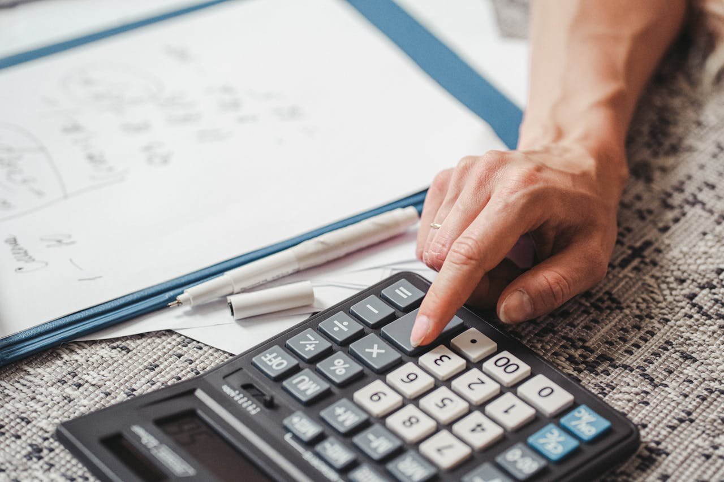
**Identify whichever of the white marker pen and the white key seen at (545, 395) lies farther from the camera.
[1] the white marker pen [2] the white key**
[1]

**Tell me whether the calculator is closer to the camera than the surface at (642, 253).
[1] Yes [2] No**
[1]

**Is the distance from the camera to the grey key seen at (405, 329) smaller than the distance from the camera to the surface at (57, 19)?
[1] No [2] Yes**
[2]

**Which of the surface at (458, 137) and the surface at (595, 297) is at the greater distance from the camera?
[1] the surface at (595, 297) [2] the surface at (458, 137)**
[2]

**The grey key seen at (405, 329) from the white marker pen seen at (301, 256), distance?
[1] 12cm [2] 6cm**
[2]

